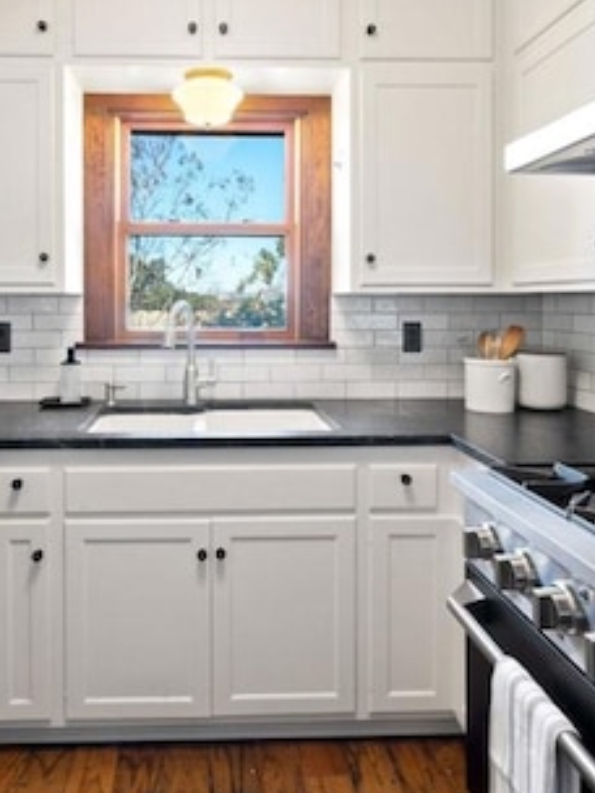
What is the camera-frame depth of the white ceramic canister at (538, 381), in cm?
228.2
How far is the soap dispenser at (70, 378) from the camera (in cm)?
239.6
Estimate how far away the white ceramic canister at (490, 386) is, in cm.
223.6
